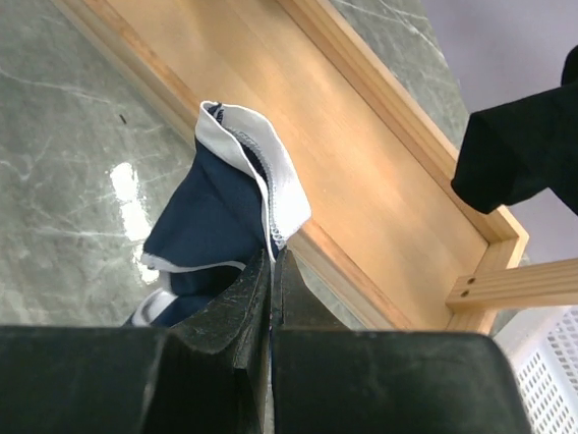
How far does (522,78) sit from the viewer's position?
53.5 cm

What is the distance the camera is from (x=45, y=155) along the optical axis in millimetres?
341

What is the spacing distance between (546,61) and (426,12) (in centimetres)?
20.8

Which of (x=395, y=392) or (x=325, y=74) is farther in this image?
(x=325, y=74)

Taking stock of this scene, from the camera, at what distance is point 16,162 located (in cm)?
33.1

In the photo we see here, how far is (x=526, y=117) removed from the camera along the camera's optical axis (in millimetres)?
223

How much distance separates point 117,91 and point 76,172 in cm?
9.1

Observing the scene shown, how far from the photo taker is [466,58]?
1.954 ft

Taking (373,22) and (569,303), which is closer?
(569,303)

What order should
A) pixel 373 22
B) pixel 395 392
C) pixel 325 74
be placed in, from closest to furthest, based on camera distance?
pixel 395 392 → pixel 325 74 → pixel 373 22

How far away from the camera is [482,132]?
25.4 cm

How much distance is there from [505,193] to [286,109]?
0.855ft

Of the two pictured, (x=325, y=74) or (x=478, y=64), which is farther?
(x=478, y=64)

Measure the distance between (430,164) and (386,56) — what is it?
6.76 inches

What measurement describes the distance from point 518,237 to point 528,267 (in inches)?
3.82

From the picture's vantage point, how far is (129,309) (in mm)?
341

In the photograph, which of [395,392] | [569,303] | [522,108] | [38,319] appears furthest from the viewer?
[569,303]

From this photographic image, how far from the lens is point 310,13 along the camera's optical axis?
474 mm

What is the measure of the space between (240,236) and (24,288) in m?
0.257

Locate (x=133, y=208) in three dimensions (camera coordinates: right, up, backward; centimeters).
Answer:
(-14.1, 0.8, -36.2)

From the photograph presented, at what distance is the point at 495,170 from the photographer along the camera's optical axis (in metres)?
0.268

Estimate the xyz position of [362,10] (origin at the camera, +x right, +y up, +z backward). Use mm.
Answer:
(106, 295, -564)

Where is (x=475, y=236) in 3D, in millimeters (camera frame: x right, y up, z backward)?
(252, -27, -538)
